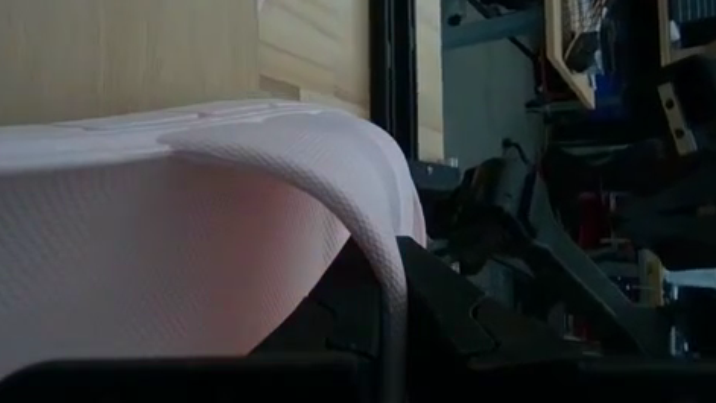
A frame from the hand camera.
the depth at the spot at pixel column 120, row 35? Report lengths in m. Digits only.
0.141
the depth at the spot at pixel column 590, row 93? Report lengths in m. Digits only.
2.039
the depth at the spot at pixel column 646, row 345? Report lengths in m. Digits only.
0.554
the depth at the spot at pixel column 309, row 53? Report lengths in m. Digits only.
0.448
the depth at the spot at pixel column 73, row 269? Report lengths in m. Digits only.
0.118
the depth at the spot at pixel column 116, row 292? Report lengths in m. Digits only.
0.127
